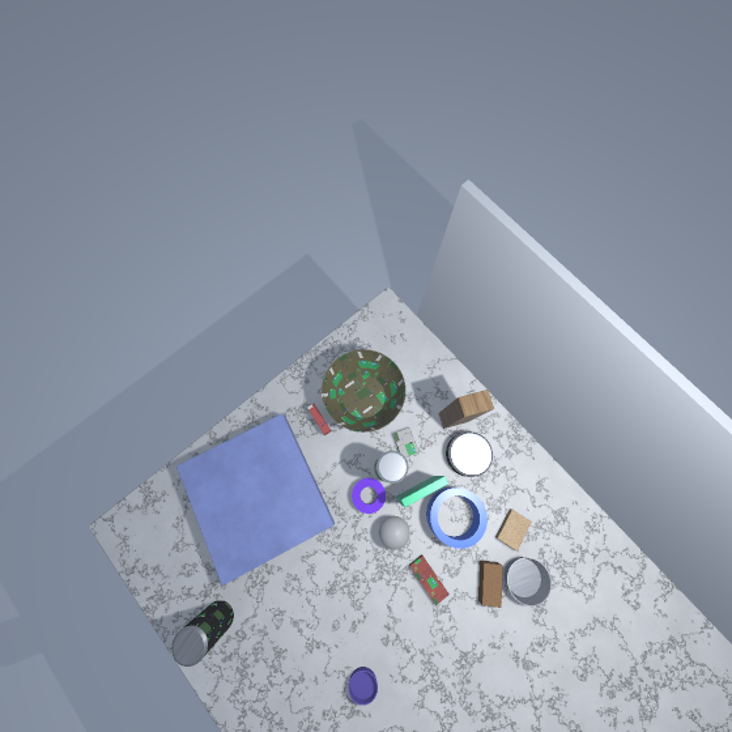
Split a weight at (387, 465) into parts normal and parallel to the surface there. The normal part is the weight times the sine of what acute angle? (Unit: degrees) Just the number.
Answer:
89
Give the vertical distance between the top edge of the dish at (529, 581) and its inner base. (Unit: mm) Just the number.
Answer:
29
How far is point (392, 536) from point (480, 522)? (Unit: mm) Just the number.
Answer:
160
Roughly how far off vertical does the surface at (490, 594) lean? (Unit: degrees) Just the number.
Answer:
90
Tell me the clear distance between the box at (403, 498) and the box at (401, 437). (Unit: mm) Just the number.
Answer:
52
